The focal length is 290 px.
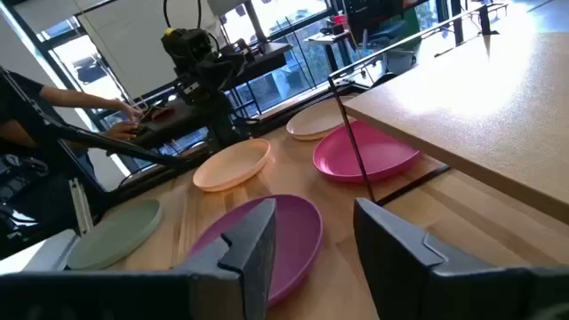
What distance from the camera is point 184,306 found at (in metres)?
0.035

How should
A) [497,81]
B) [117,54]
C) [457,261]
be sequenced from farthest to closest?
[117,54]
[497,81]
[457,261]

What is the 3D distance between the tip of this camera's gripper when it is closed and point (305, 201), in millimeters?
299

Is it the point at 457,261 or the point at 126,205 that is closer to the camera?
the point at 457,261

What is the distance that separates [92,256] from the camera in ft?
1.806

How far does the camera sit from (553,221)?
10.79 inches

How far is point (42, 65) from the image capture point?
2711 mm

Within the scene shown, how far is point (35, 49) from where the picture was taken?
8.882 ft

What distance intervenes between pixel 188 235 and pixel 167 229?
0.069 meters

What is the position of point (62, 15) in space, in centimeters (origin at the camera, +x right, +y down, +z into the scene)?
(-208.3, -133.3, 262.0)

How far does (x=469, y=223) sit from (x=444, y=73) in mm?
161

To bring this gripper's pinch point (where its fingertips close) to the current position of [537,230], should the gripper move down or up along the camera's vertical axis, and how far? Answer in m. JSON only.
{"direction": "down", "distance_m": 0.048}

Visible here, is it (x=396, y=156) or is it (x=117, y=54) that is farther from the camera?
(x=117, y=54)

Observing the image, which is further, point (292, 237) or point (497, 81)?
point (292, 237)

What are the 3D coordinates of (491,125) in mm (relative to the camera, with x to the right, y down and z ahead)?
(133, -23, 189)

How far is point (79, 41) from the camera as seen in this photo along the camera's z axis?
277.5 cm

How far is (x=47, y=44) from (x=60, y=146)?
2958 mm

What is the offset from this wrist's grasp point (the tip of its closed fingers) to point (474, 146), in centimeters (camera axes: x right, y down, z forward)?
(10.4, -2.8, 7.0)

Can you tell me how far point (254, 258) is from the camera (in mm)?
64

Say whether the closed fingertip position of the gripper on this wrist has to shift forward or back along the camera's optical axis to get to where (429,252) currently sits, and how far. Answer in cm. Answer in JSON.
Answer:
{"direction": "back", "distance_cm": 4.5}

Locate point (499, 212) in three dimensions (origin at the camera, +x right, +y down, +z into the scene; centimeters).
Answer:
(22.4, 5.5, 30.5)

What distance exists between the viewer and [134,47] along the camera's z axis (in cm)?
259.0

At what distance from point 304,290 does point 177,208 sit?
14.87 inches

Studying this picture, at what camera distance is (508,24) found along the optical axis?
10.169 feet

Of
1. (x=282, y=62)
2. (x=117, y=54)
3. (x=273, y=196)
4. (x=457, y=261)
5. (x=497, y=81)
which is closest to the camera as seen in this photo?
(x=457, y=261)

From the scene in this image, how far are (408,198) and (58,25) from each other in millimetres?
3531

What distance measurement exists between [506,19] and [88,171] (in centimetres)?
422.6
